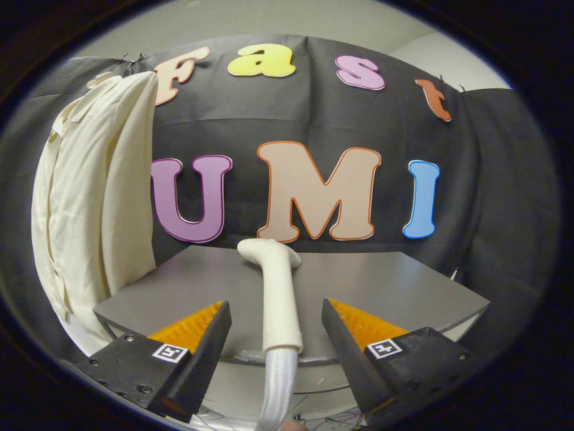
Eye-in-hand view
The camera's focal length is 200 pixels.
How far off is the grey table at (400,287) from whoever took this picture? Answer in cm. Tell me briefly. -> Maybe 25.0cm.
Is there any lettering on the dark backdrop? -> Yes, colourful letters.
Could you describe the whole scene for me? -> A fisheye view shows two black gripper fingers with orange inner parts on either side of a white handheld tool with a hose, in front of a dark grey table. A cream garment hangs on the left, and a black cloth backdrop behind carries big colourful letters reading "Fast UMI". A pale wall shows above the cloth.
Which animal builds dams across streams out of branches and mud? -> Beavers build dams out of branches and mud.
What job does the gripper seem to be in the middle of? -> It seems to be handling a white steamer-like tool with a hose, perhaps to steam the hanging cream garment.
